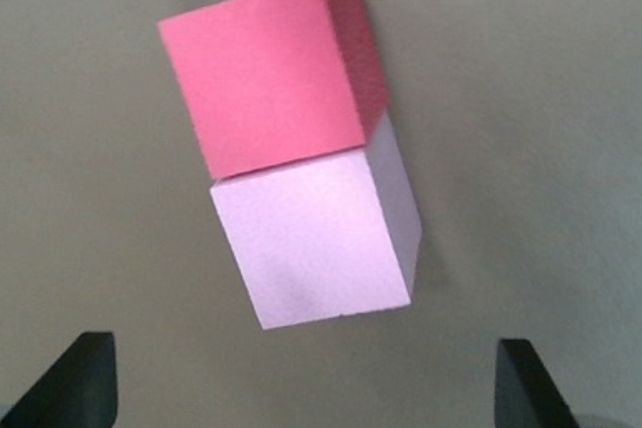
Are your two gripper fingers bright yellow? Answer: No, they're black.
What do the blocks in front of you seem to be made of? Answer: They seem to be made of foam or a similar matte material.
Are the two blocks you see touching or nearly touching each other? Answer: Yes, the two blocks sit right up against each other.
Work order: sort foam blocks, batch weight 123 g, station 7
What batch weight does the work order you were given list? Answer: The work order lists a batch weight of 123 g.
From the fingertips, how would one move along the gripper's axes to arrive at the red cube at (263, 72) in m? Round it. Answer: left by 0.02 m; up by 0.08 m; forward by 0.06 m
